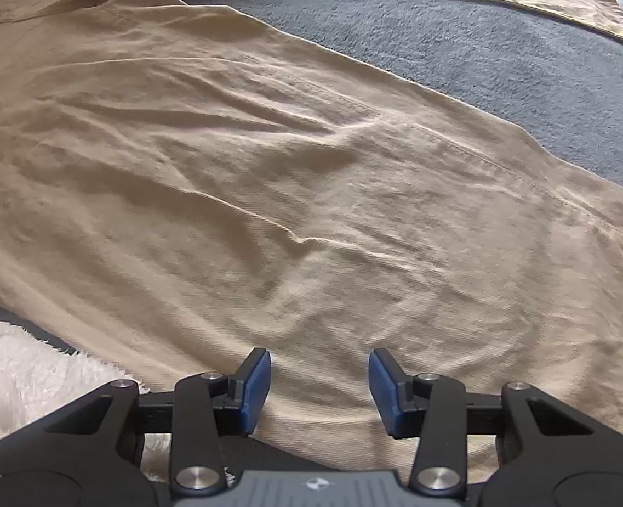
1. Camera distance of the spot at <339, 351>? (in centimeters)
Maybe 16.1 centimeters.
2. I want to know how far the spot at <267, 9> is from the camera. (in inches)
About 10.1 inches.
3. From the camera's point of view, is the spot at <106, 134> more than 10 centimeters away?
yes
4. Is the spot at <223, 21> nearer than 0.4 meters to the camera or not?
yes
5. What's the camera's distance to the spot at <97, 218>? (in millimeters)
Around 179 millimeters.
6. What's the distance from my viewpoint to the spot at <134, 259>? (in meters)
0.173 meters from the camera.
